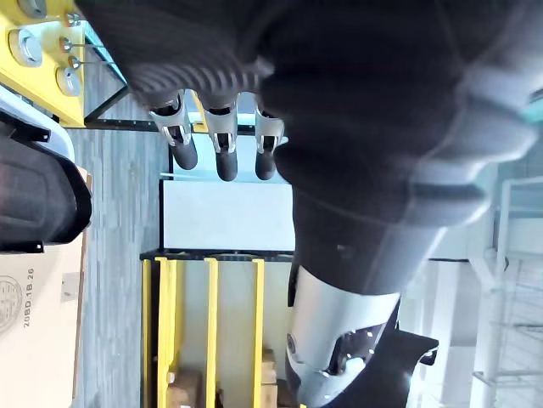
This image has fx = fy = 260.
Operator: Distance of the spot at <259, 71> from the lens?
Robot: 7.5 cm
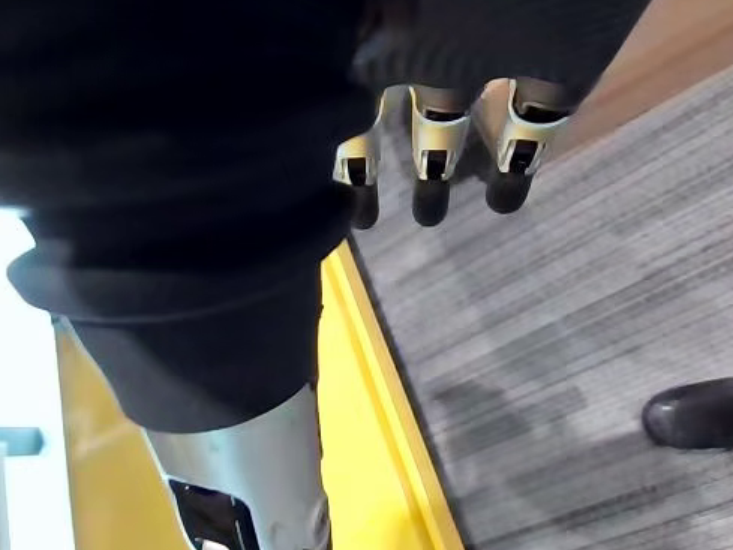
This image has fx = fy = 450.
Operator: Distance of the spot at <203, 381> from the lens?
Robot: 6.3 cm
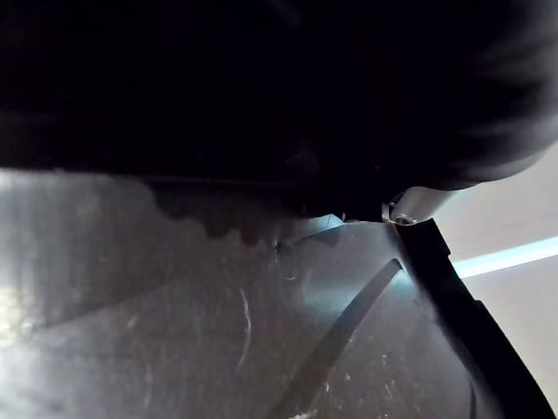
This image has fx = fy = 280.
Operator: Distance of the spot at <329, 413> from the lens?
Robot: 8.6 cm
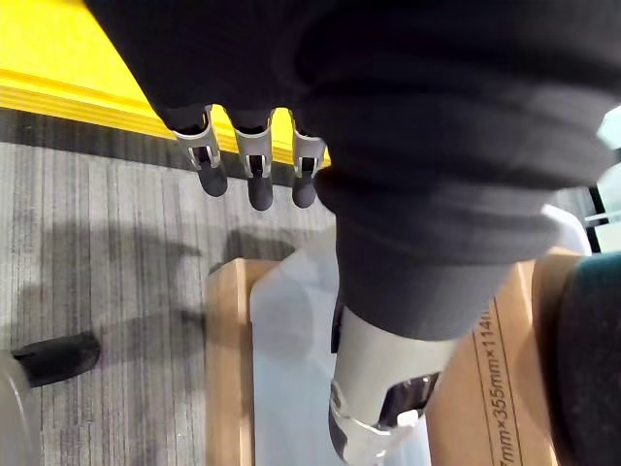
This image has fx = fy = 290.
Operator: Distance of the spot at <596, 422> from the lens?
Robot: 12.0 cm
